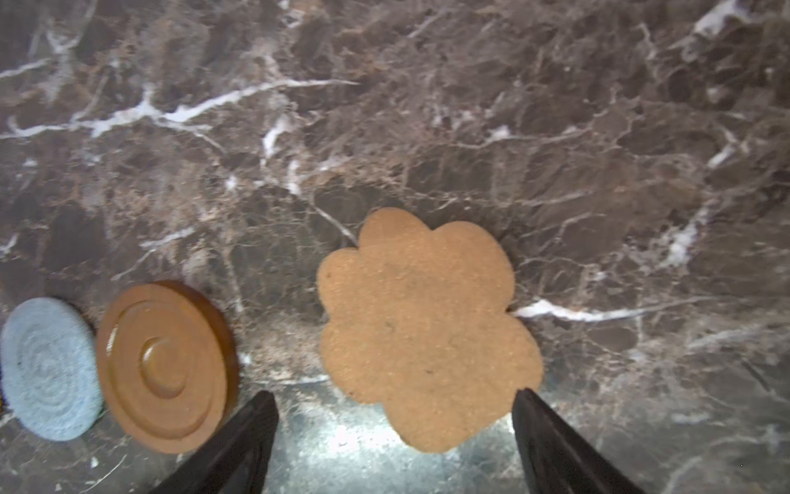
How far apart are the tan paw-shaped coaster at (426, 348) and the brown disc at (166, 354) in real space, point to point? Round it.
18 centimeters
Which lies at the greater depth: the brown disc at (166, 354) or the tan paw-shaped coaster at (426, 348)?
the brown disc
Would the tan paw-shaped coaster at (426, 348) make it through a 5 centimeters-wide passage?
nope
